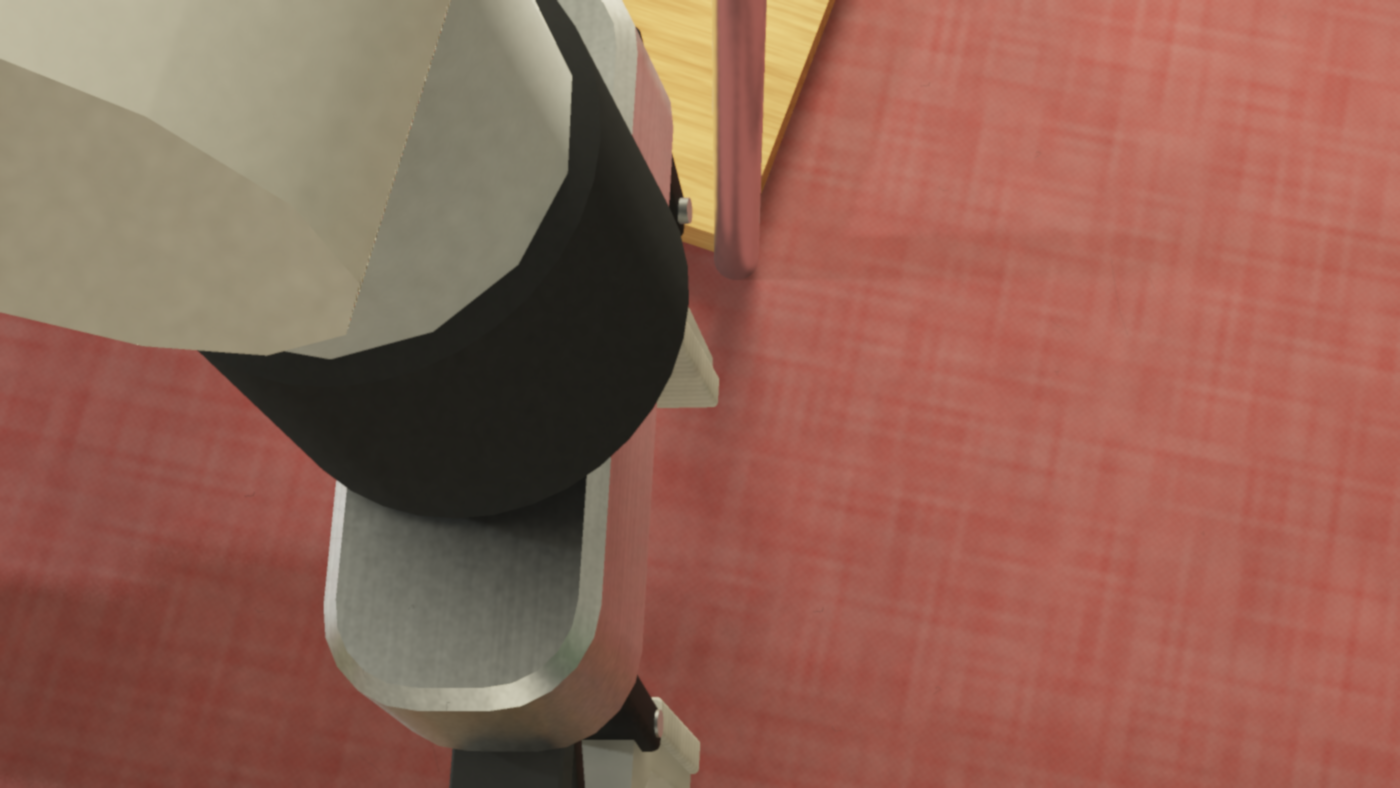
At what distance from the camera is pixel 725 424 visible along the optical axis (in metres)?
0.887

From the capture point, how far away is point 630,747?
1.416ft

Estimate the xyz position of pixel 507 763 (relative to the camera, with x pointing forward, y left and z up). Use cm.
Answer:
(38.0, 2.7, -5.2)

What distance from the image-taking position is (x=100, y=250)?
0.248 m

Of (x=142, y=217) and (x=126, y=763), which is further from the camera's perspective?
(x=126, y=763)

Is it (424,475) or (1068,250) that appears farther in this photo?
(1068,250)

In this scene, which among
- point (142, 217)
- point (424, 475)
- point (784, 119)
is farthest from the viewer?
point (784, 119)

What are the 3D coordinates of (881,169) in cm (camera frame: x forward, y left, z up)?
(91.6, -6.1, 7.6)

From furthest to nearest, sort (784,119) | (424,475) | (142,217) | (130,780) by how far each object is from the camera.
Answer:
(784,119) → (130,780) → (424,475) → (142,217)

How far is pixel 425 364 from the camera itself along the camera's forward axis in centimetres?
30.9

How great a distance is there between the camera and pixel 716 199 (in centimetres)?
84.7

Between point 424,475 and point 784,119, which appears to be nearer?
point 424,475

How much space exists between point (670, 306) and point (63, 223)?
121 mm

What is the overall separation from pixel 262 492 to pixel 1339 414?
1.158 feet

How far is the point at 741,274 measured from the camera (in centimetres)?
89.9

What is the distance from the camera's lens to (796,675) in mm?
860

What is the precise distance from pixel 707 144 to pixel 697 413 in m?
0.091

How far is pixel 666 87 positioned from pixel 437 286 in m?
0.615

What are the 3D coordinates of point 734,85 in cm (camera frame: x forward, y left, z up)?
(75.9, -1.0, 8.7)

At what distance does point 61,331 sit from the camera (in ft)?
2.951

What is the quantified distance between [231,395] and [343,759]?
0.128 metres

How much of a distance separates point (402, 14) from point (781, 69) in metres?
0.678

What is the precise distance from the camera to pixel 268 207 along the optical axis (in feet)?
0.741
